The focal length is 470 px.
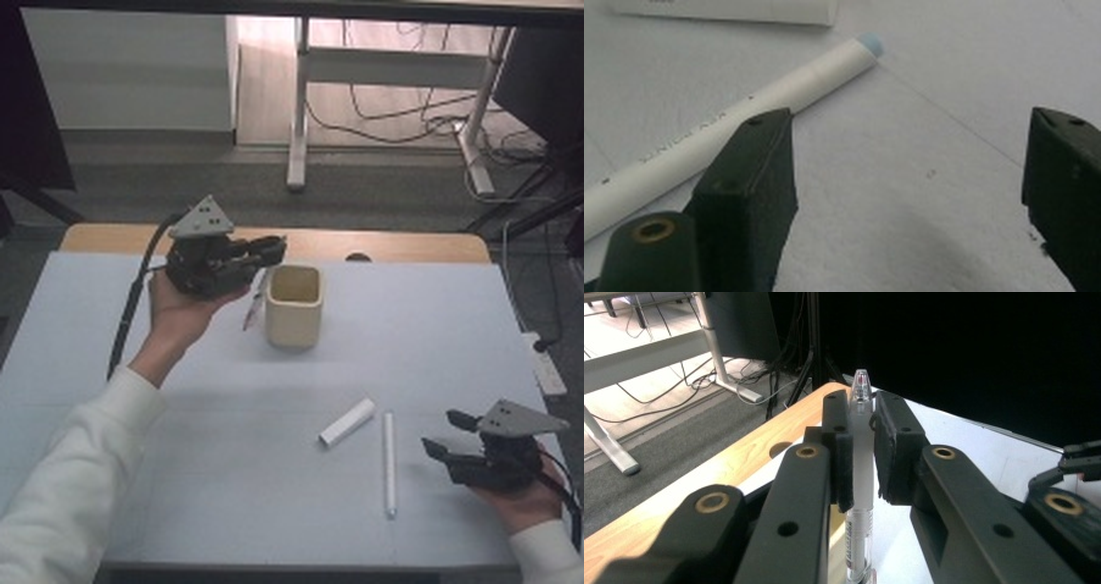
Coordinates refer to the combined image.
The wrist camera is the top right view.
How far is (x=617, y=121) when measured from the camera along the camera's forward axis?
0.530 ft

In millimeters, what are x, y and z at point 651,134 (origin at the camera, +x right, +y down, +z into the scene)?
(-63, -4, 158)

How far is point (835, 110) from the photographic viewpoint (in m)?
0.162

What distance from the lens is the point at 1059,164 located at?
82 mm

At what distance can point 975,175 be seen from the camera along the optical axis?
0.147m

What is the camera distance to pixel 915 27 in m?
0.186

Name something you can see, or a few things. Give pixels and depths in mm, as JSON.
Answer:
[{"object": "white pen", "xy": [673, 153], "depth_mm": 141}]

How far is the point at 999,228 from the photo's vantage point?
137 millimetres

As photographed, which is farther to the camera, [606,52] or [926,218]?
[606,52]

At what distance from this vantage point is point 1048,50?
178mm

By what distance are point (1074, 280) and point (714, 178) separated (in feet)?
0.207

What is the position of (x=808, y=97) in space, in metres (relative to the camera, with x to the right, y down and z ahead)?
(-0.011, -0.016, 0.158)

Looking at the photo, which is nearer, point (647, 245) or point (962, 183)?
point (647, 245)

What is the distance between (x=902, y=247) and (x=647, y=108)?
0.099 m

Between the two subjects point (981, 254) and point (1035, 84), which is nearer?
point (981, 254)

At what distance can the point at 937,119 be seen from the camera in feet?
0.523

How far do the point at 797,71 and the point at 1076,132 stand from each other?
0.321 feet
